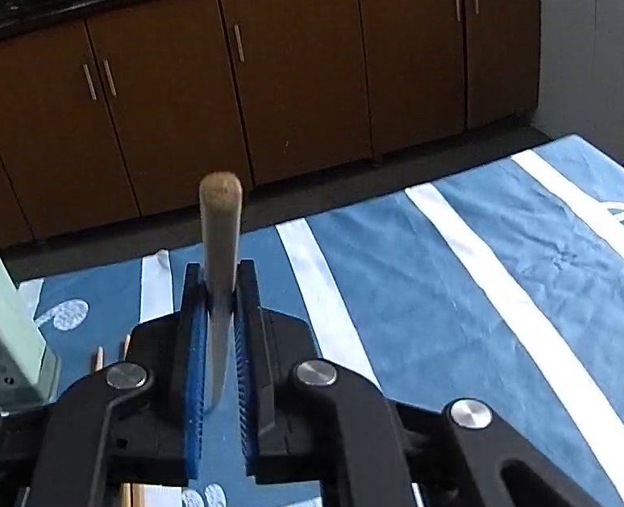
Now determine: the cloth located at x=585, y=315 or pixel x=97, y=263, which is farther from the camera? pixel x=97, y=263
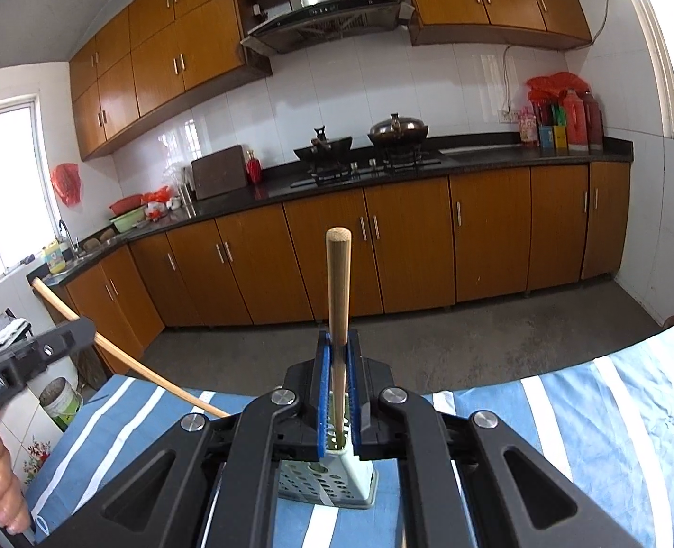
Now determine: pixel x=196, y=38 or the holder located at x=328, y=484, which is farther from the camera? pixel x=196, y=38
